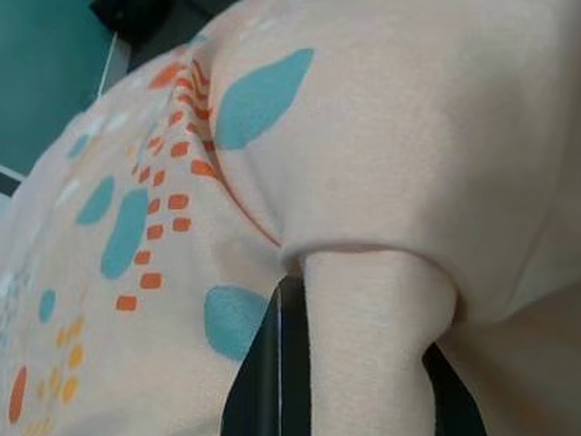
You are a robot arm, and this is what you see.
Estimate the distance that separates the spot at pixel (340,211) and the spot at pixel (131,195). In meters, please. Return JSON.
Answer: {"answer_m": 0.106}
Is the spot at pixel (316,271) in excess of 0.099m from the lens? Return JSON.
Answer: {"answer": false}
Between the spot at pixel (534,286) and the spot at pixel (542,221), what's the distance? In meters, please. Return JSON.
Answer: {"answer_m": 0.011}
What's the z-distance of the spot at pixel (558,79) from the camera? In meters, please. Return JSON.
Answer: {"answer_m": 0.085}
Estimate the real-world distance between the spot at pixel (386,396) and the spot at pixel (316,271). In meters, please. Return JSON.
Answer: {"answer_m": 0.018}
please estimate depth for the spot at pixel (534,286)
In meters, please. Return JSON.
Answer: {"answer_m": 0.091}
